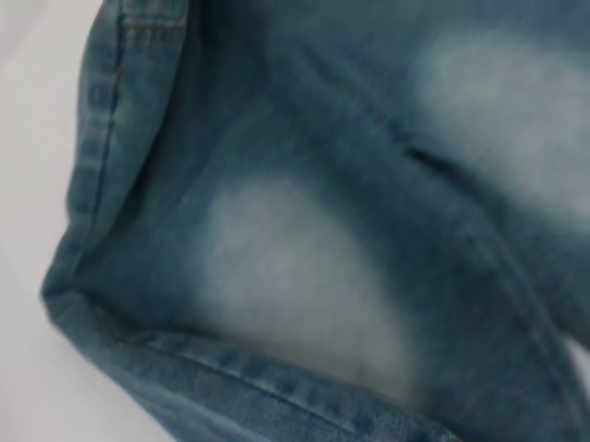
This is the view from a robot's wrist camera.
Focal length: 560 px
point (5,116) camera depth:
407mm
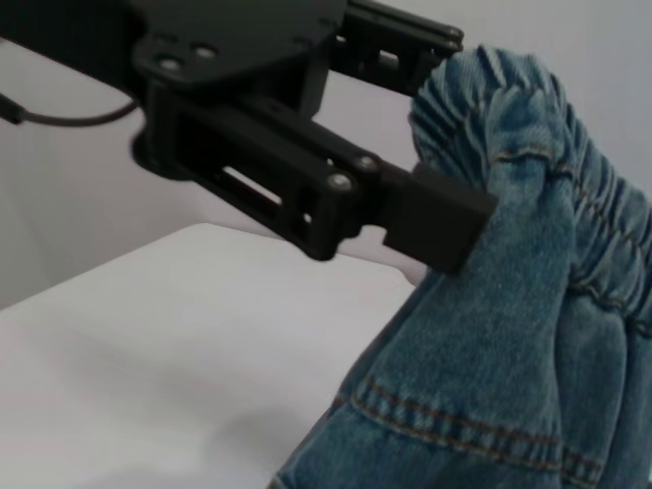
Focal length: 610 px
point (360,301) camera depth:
560mm
